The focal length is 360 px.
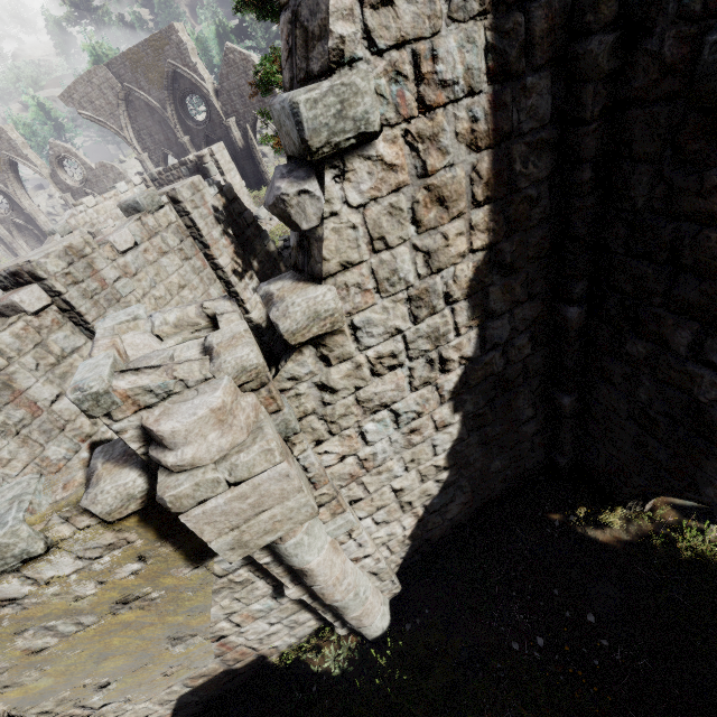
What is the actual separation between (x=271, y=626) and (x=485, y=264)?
6.51 meters

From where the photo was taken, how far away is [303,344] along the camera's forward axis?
348cm

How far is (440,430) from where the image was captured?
5.15 m

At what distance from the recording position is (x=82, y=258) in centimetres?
686

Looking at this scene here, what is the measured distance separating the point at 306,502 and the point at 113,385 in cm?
197

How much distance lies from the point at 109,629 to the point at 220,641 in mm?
1776

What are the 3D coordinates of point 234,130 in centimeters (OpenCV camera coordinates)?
(-810, -1491, 2345)

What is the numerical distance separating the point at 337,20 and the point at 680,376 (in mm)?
4744

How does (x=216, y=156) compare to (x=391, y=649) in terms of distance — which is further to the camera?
(x=216, y=156)

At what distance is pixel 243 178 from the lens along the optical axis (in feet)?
83.9

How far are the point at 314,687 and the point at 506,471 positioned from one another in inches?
197

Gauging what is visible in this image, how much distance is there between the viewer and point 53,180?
27812mm

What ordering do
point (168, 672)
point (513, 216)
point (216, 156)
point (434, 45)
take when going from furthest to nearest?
1. point (216, 156)
2. point (168, 672)
3. point (513, 216)
4. point (434, 45)

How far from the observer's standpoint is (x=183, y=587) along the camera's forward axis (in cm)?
466

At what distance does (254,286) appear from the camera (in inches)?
476

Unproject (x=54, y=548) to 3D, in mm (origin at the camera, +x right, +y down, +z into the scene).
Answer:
(-3090, 1929, 3643)

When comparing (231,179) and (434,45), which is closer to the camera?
(434,45)

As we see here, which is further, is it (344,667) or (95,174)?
(95,174)

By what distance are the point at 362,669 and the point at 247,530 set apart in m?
4.68

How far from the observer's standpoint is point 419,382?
450 centimetres

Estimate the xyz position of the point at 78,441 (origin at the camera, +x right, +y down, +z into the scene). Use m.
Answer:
(-5.35, 1.60, 6.86)

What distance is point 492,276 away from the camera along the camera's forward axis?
4133 mm

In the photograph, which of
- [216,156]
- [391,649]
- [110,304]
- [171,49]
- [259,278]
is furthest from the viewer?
[171,49]
